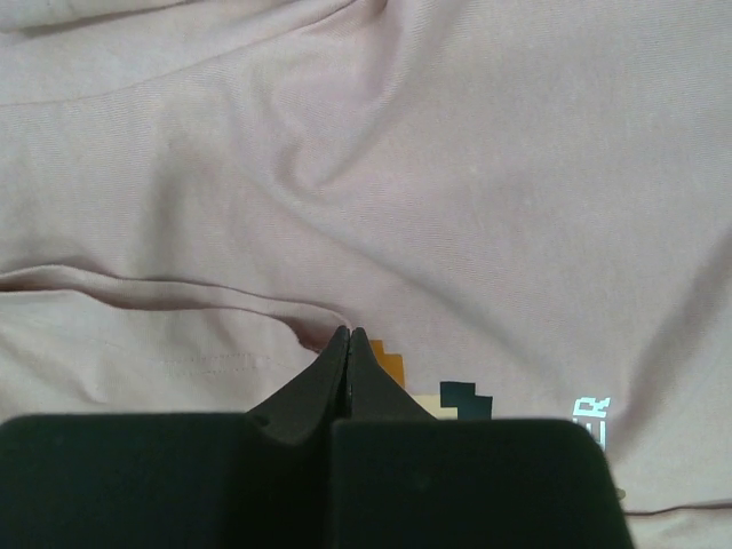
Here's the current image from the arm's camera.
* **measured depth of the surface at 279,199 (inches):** 6
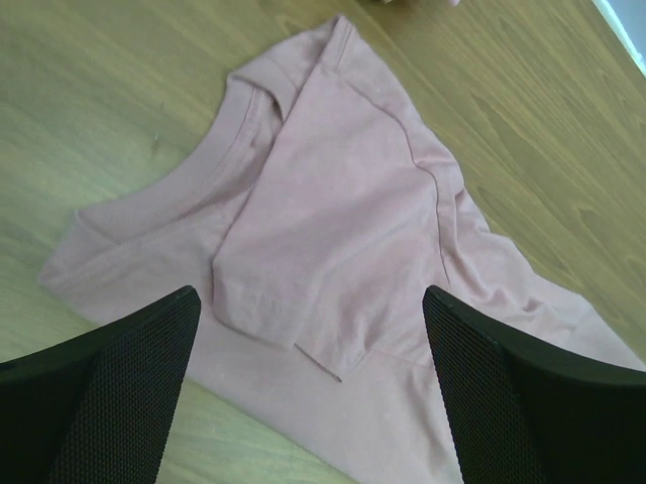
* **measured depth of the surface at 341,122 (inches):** 11
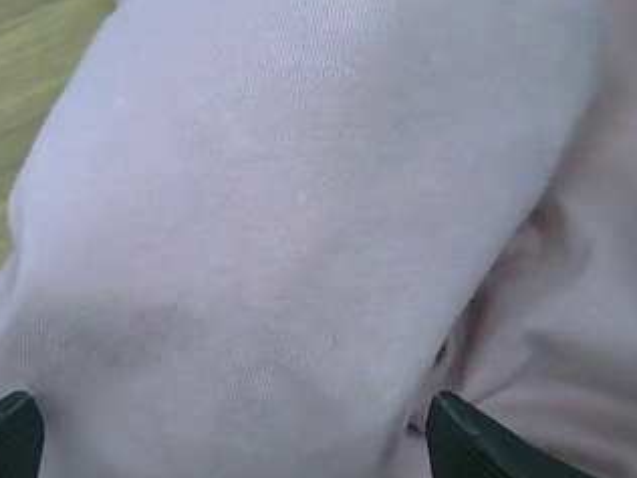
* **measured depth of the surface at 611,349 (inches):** 6
